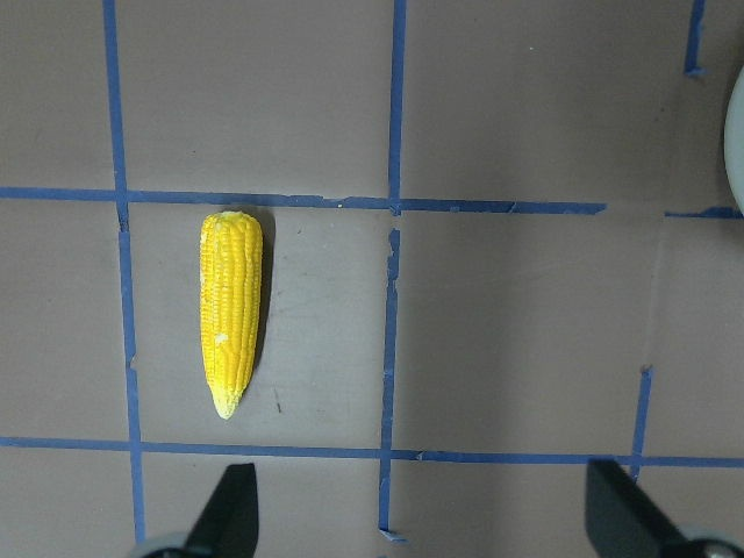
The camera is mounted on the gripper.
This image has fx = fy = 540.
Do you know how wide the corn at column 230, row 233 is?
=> The span of the corn at column 230, row 233 from edge to edge is 4.6 centimetres.
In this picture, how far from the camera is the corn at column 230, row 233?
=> The corn at column 230, row 233 appears at a camera distance of 43.0 centimetres.
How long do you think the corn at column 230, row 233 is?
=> Measured along its longest side, the corn at column 230, row 233 is about 18.1 centimetres.
